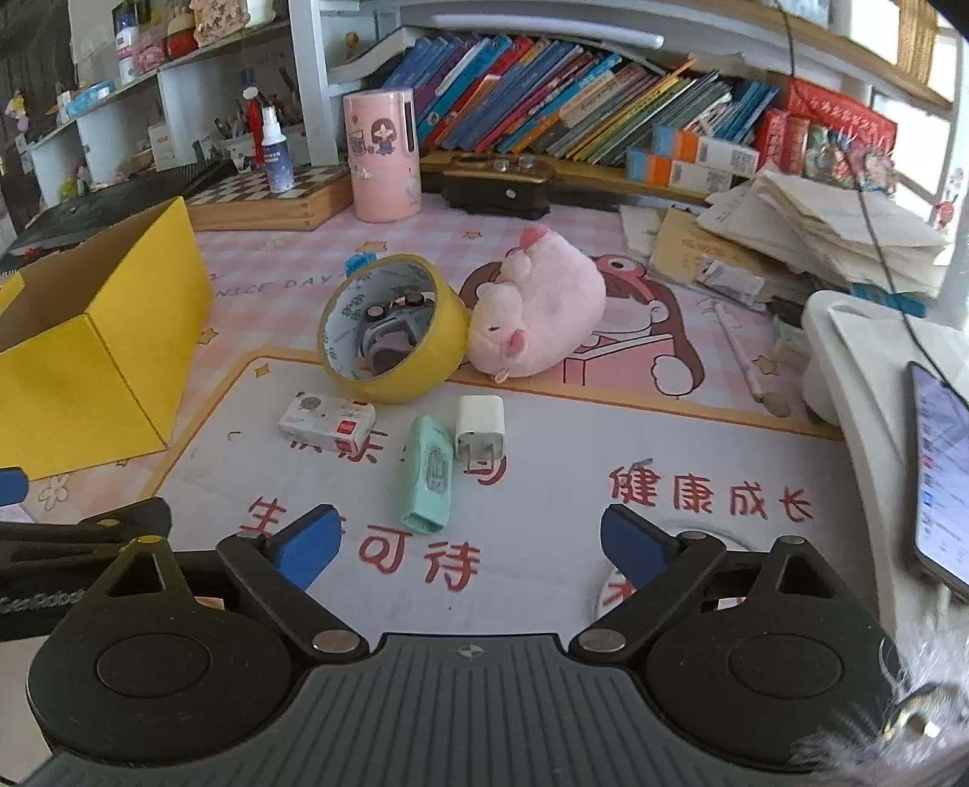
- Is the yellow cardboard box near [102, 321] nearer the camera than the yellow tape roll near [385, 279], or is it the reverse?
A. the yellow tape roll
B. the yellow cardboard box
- B
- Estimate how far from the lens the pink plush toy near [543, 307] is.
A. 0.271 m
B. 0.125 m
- A
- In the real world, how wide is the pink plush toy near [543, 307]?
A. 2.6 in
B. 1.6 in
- A
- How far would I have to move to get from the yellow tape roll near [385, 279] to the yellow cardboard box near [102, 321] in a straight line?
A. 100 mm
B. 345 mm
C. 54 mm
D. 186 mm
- D
